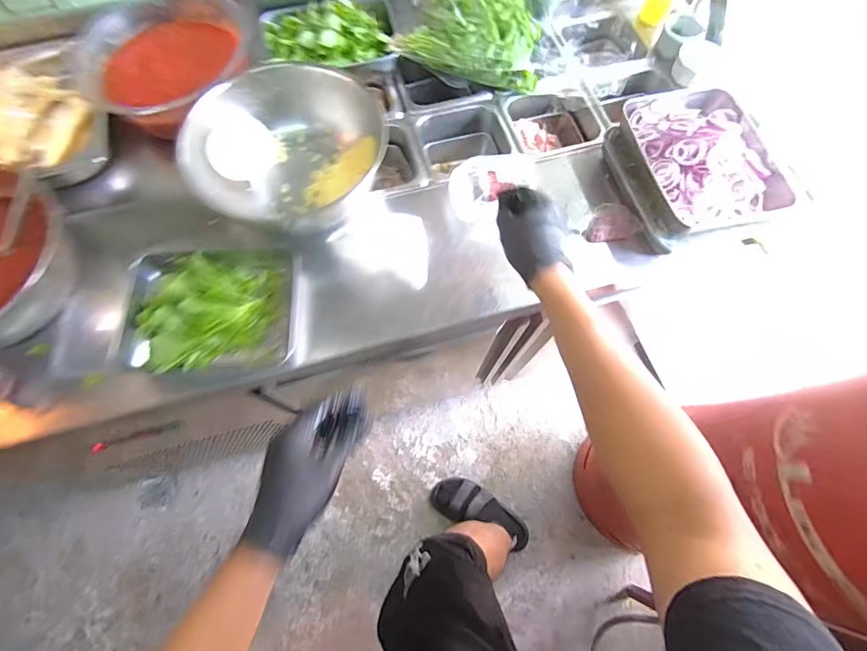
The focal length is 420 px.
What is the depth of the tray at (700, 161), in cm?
66.5
